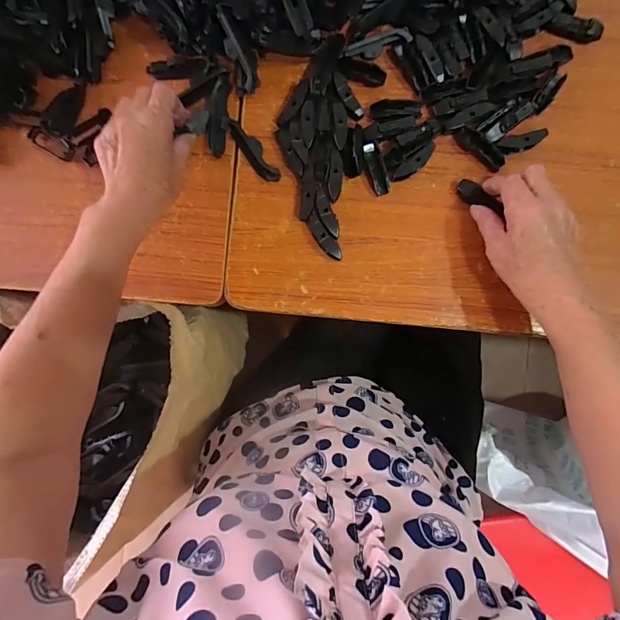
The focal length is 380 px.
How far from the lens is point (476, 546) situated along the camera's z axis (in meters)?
0.273

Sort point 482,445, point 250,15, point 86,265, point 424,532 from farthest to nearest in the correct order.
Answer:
point 482,445, point 250,15, point 86,265, point 424,532

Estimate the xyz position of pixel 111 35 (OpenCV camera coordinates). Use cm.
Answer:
(-20.6, -28.4, 38.8)

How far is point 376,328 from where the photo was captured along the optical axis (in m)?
0.509

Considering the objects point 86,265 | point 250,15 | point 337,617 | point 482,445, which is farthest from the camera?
point 482,445

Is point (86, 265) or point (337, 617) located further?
point (86, 265)

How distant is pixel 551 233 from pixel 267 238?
10.16 inches

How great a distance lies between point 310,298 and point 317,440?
139mm

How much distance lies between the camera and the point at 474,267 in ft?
1.255

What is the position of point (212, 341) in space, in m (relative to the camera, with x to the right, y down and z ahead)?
(-0.119, 0.039, 0.460)

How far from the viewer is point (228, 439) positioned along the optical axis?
43.9 centimetres

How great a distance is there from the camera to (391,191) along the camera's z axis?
0.386 meters

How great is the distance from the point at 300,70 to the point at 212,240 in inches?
7.90

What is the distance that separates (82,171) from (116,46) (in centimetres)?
13.5

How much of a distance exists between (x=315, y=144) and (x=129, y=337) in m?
0.307

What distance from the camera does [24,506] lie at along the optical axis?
0.258m

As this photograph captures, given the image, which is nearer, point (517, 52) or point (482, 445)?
point (517, 52)

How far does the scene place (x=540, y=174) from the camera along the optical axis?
33.7cm

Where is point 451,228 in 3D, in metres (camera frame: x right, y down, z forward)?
(0.144, -0.083, 0.383)

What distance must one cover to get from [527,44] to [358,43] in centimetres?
16.9

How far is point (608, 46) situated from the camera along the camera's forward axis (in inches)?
14.77

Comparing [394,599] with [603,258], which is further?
[603,258]

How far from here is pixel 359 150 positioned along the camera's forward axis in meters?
0.376
